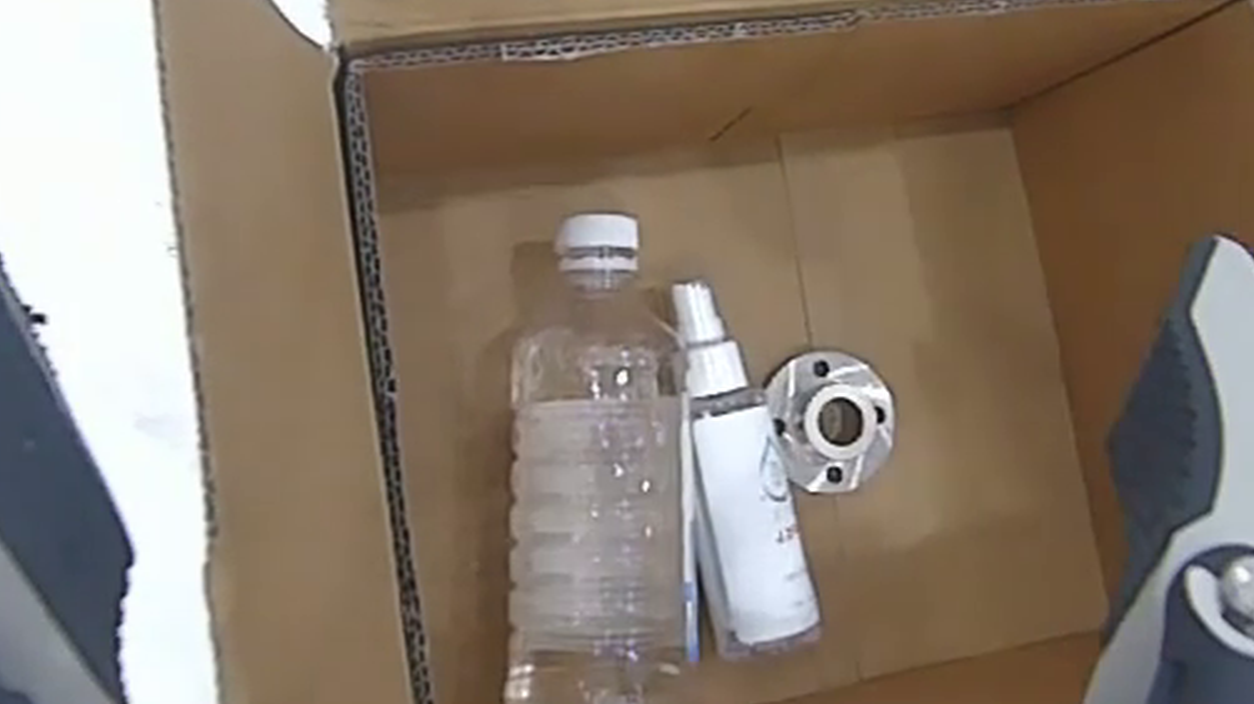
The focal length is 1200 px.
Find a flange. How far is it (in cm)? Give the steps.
Position in the image: (830, 413)
Endpoints: (813, 351), (857, 489)
Apparent size = sqrt((857 - 813)^2 + (489 - 351)^2) = 145 px
Physical size ≈ 5.7 cm
Distance from the camera = focal length * physical size / apparent size = 1200 * 5.7 / 145 = 47.2 cm
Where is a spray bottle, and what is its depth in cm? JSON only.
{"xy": [750, 530], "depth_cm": 43.5}
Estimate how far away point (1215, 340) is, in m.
0.106
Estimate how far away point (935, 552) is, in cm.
48.5
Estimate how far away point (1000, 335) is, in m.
0.509
